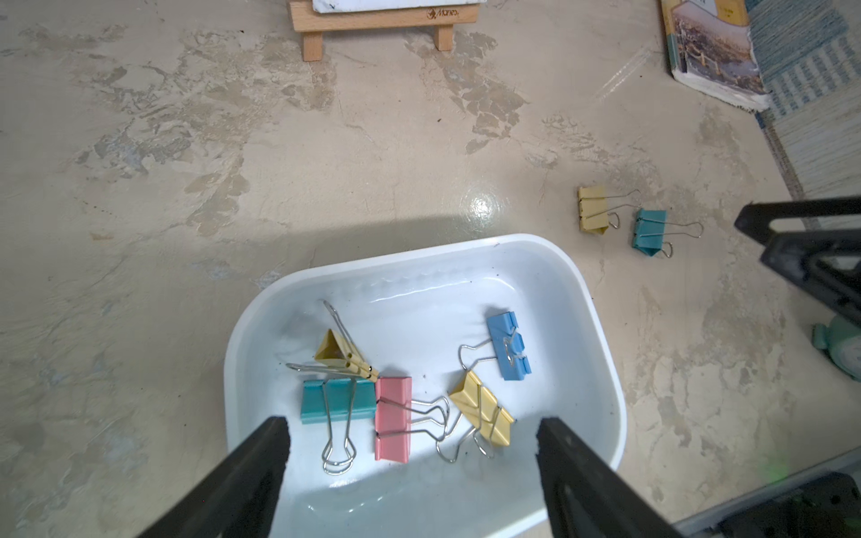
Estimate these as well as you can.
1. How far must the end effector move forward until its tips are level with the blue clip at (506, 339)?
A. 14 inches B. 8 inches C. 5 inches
C.
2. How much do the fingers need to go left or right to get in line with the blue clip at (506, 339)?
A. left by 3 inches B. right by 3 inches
B.
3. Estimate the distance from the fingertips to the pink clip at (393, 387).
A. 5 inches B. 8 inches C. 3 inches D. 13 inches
A.
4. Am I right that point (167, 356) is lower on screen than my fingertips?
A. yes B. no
B.
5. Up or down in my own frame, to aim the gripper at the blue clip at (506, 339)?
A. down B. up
A.
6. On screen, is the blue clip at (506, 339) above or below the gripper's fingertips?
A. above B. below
A.
